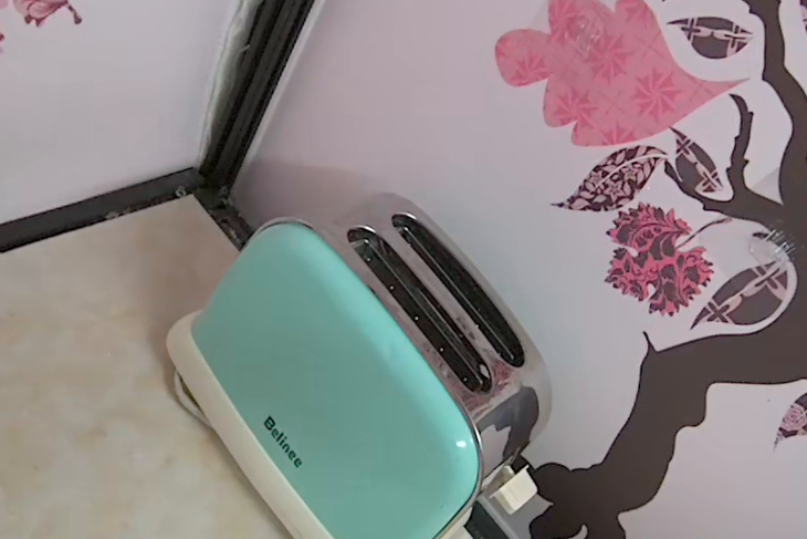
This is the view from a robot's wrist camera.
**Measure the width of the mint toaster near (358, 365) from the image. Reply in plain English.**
The mint toaster near (358, 365) is roughly 24.0 cm across.

